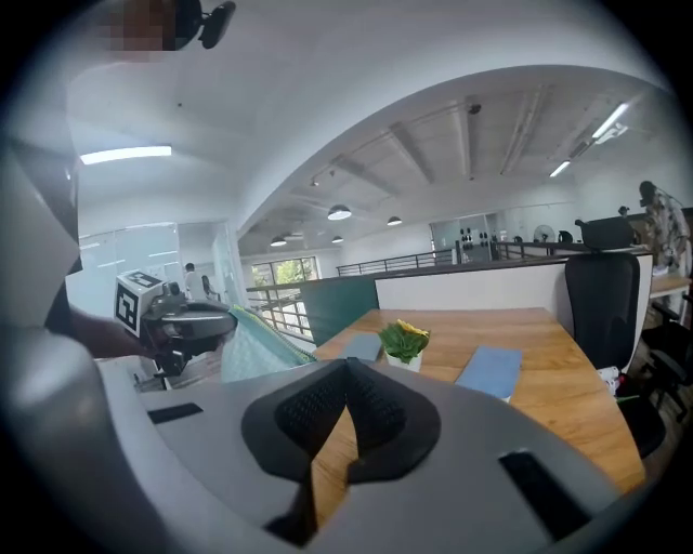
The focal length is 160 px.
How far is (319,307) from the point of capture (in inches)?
56.86

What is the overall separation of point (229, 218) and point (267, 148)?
1346 mm

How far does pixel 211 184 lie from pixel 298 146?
6.204 ft

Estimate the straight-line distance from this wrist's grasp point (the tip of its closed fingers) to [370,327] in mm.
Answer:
762

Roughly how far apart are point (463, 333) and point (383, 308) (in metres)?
0.553

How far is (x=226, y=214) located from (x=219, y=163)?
0.849 metres

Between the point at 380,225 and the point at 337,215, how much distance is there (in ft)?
9.648

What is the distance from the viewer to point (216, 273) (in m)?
2.564

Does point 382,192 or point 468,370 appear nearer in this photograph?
point 468,370

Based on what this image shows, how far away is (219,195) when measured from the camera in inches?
86.33

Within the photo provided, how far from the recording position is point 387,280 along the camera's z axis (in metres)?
1.008

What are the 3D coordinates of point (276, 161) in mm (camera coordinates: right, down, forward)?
(-873, -1408, 1659)

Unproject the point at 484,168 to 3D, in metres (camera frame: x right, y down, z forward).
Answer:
(4.447, -3.558, 3.817)

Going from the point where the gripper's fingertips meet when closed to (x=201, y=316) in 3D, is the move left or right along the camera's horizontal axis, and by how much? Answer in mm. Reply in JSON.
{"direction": "left", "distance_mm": 186}

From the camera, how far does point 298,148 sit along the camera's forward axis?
1417 millimetres

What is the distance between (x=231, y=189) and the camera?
91.94 inches

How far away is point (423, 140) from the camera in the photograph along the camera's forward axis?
9.344 ft

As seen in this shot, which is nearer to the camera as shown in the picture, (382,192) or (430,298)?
(430,298)

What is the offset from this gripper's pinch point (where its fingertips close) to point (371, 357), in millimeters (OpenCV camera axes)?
(91, 235, 438)

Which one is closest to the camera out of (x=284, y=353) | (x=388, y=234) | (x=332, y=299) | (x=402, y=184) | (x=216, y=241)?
(x=284, y=353)

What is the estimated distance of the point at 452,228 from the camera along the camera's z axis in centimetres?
567.3

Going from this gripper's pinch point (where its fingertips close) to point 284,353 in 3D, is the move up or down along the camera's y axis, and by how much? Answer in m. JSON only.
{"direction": "down", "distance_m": 0.045}

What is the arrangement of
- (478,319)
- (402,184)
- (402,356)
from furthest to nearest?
(402,184), (478,319), (402,356)

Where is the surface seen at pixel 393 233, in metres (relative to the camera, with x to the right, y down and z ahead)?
(1.737, -1.683, 6.033)

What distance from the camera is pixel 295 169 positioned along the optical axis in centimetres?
148.2

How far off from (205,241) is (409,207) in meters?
6.175

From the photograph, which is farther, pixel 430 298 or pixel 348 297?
pixel 348 297
